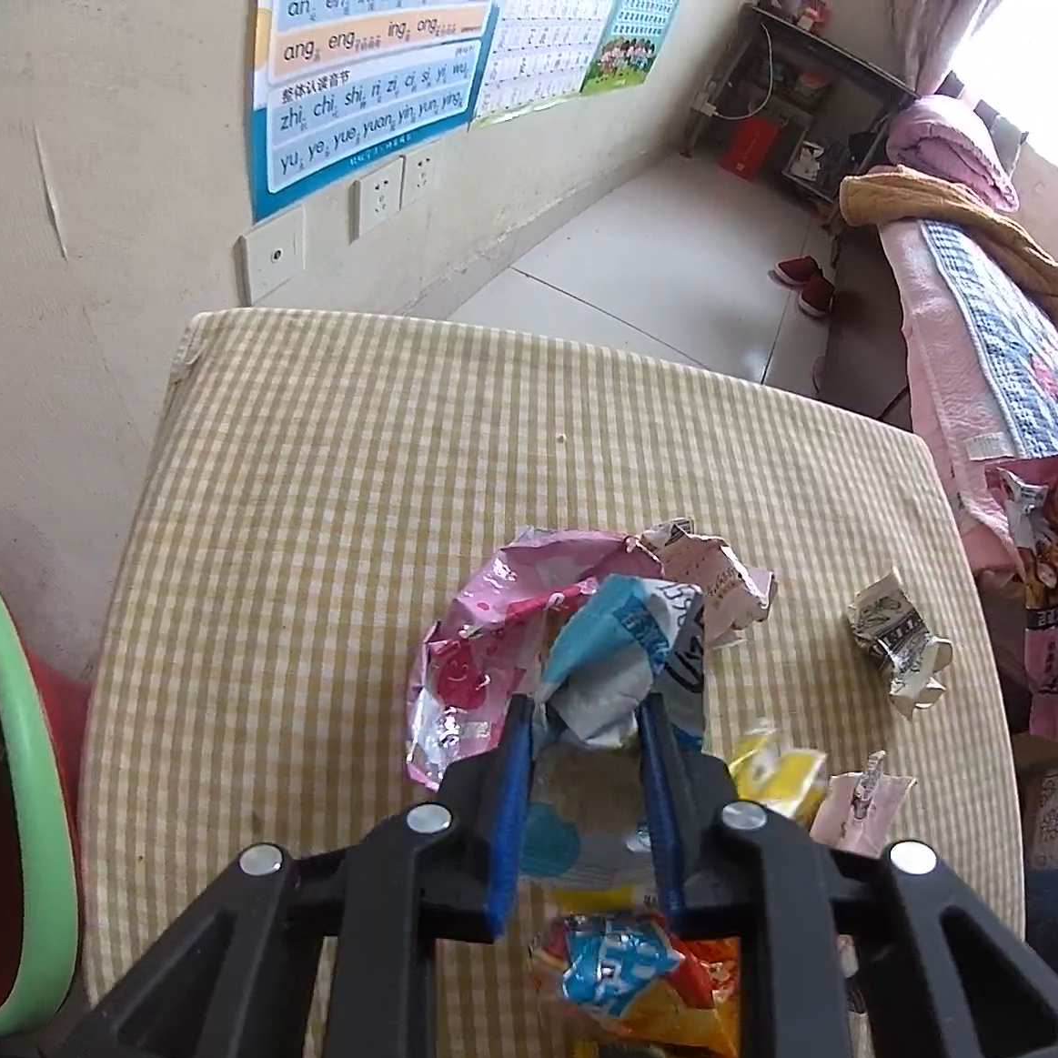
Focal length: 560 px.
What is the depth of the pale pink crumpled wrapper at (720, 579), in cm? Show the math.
True span ≈ 5.7 cm
Edge pixels: (682, 521), (750, 626)
Apparent span = sqrt((750 - 682)^2 + (626 - 521)^2) = 125 px
Distance = focal length * true span / apparent span = 560 * 5.7 / 125 = 25.5 cm
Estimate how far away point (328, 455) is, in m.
0.251
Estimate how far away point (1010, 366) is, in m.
0.521
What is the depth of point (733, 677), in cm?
26.5
